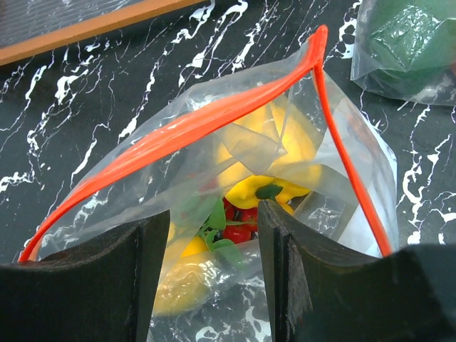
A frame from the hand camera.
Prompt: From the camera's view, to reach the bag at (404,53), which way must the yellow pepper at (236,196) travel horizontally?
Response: Right.

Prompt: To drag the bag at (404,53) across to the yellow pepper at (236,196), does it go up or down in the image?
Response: Down.

